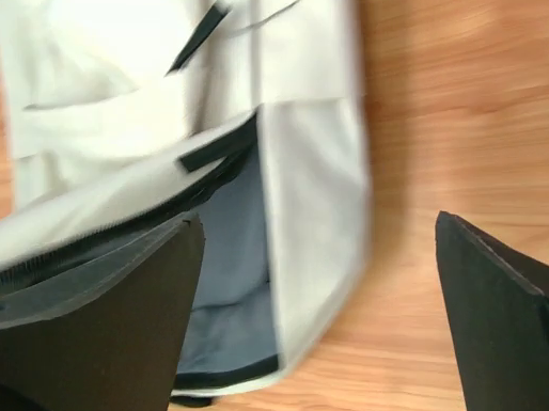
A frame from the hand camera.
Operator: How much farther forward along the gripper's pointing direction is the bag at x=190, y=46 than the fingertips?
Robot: 0.15 meters
